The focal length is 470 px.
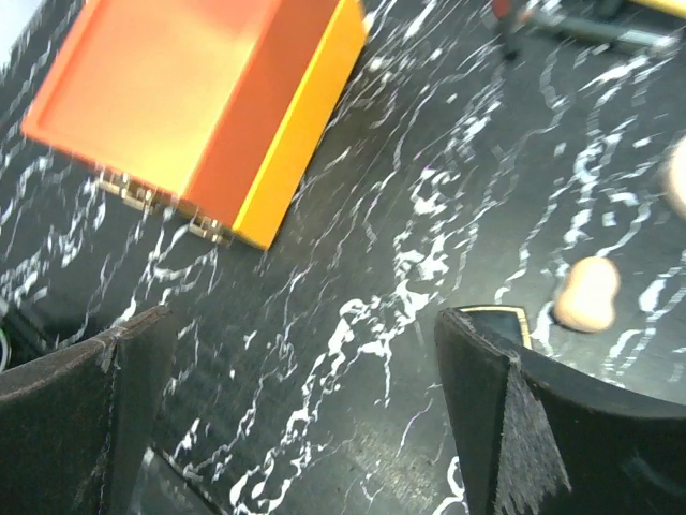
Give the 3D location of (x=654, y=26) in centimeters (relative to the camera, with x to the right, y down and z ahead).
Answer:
(25.6, -19.0, 39.0)

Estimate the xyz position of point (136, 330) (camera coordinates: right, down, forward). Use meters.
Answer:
(-0.054, 0.019, 0.120)

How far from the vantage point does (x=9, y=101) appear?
565mm

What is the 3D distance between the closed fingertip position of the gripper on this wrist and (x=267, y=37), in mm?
238

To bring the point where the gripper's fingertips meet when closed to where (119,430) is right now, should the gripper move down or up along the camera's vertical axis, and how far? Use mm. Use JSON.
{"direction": "down", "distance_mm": 22}

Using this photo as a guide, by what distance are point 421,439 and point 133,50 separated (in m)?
0.36

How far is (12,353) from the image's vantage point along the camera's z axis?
0.47 m

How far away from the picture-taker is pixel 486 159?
401 mm

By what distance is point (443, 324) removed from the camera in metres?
0.14

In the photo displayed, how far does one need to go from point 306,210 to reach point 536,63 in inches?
9.39

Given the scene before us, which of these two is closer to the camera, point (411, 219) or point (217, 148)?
point (217, 148)

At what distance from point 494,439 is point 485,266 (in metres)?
0.29

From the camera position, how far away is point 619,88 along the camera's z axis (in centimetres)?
38.7

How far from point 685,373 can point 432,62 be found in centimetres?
32.2

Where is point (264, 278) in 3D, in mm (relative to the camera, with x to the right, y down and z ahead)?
(-73, 19, 427)

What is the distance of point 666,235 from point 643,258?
0.93 inches

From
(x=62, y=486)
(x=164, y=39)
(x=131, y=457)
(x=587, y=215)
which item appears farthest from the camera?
(x=587, y=215)

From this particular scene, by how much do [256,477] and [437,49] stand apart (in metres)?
0.41

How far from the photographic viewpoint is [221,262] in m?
0.44

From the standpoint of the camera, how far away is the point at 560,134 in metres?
0.39

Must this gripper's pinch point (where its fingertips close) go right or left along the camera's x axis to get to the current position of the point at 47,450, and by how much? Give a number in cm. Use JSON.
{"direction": "left", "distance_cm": 3.9}

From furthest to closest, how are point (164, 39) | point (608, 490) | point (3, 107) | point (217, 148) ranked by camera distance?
1. point (3, 107)
2. point (164, 39)
3. point (217, 148)
4. point (608, 490)

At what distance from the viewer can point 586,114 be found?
0.39m

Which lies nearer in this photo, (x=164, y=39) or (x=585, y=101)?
(x=164, y=39)

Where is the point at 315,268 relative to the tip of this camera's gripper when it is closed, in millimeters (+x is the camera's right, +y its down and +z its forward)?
(-12, -9, 268)

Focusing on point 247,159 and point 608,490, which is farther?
point 247,159

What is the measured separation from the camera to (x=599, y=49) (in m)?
0.40
